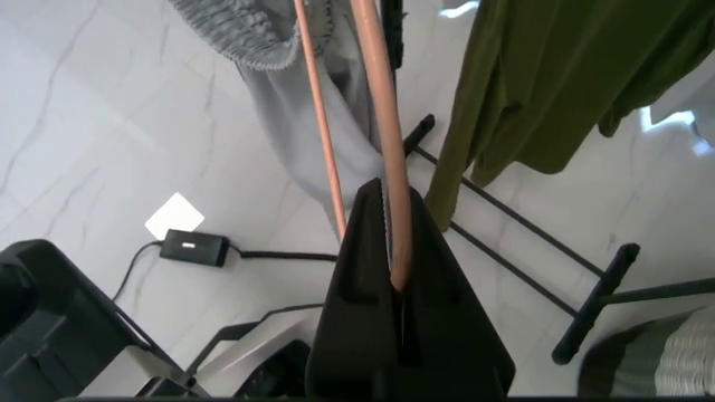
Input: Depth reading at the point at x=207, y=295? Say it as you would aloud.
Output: forty-four inches
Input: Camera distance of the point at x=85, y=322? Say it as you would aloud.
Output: sixteen inches
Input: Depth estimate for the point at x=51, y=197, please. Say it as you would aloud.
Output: fifty-one inches
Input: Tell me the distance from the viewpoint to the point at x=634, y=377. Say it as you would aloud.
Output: twenty-nine inches
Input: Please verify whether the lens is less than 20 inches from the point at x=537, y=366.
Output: no
